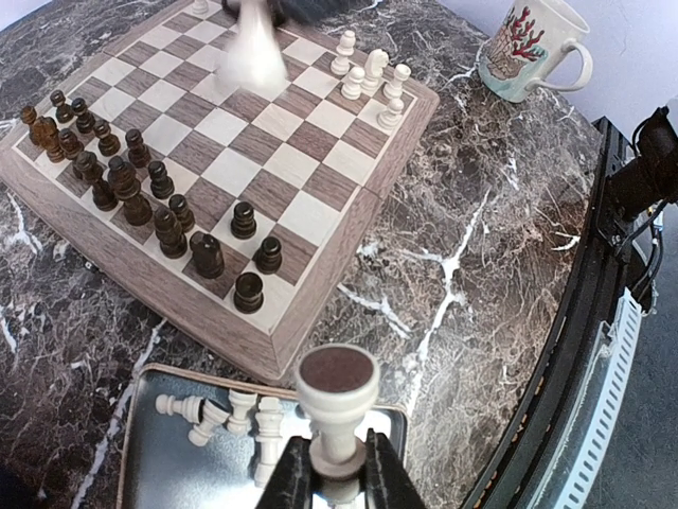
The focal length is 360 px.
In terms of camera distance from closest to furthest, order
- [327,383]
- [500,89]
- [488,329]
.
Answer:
[327,383] < [488,329] < [500,89]

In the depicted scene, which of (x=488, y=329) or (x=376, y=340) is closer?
(x=376, y=340)

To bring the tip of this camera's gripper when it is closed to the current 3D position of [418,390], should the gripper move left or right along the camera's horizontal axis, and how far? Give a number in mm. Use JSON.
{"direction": "right", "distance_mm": 58}

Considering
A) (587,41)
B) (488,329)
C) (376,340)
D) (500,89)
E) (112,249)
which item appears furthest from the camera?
(587,41)

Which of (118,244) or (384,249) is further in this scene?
(384,249)

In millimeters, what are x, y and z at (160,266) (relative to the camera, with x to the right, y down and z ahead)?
(-100, 6, 198)

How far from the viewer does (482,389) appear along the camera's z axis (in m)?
0.240

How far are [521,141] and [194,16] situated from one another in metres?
0.377

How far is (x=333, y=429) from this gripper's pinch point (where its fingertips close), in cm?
3.2

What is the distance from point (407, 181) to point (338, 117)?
79 mm

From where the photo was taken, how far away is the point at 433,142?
1.068 ft

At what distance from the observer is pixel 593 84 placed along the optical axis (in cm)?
45.6

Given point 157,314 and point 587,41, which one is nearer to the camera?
point 157,314

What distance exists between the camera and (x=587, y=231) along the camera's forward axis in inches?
13.30

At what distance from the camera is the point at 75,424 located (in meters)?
0.170

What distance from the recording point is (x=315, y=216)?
234 mm

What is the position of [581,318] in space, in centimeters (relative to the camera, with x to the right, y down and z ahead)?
(24.0, 6.0, 28.8)

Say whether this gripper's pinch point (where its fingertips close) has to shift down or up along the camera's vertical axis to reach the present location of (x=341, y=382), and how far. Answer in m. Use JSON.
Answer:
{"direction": "up", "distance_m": 0.030}

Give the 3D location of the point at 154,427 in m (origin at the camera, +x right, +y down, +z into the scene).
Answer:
(-0.104, 0.101, 0.182)

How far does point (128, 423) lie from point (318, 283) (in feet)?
0.465

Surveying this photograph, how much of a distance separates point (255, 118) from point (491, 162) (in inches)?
9.13

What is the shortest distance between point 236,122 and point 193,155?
0.140 ft

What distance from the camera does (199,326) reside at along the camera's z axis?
19.1cm

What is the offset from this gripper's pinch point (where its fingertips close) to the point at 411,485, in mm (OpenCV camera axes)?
(14, -8, -30)

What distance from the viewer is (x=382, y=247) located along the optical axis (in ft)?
0.875

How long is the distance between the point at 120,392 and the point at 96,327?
45 millimetres

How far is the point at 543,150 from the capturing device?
0.373m
